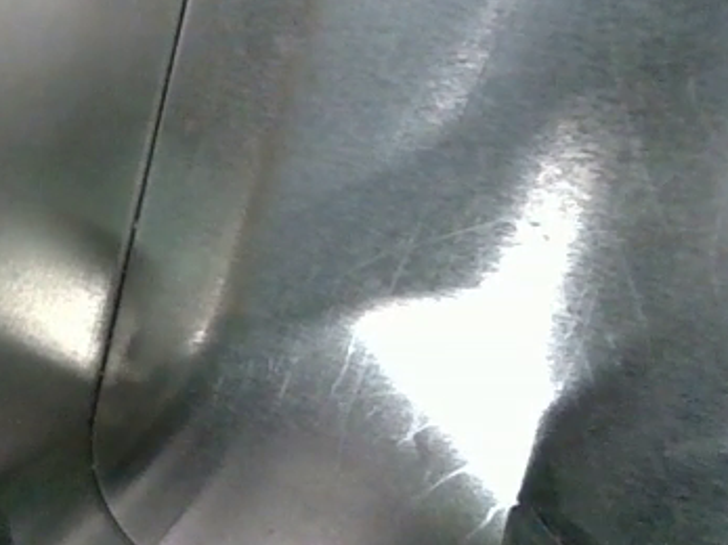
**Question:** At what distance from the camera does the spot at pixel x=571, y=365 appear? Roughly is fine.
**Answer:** 10 cm.

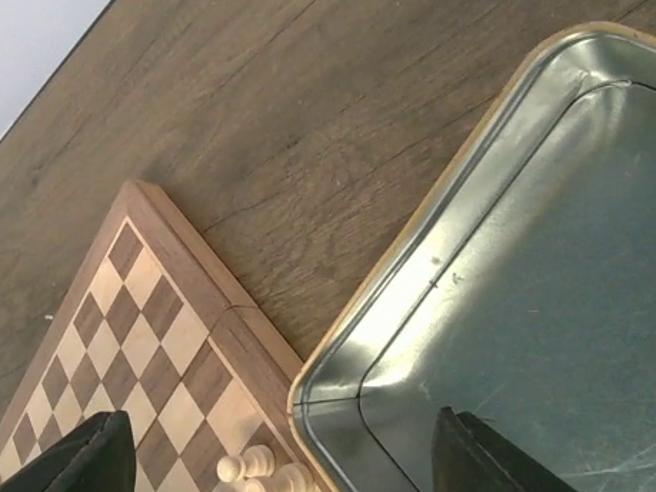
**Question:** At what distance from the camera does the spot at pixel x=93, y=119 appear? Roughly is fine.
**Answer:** 47 cm.

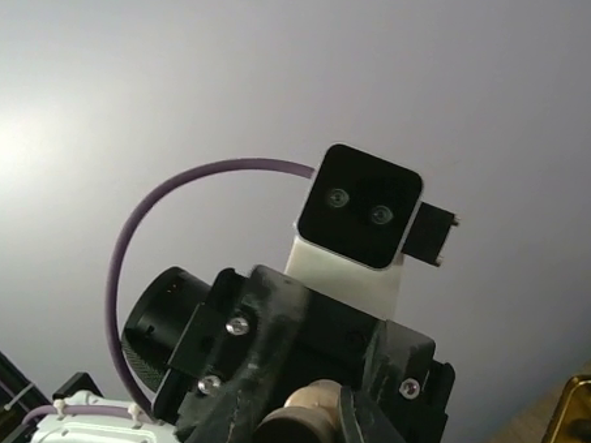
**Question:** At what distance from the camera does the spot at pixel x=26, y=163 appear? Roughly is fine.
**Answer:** 71 cm.

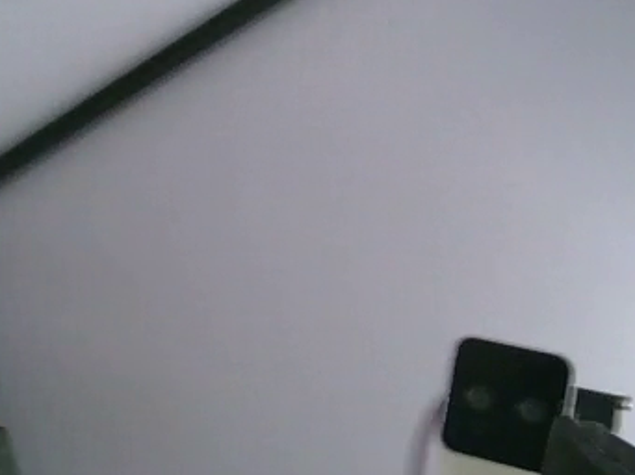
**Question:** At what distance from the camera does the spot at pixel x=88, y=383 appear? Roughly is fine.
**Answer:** 81 cm.

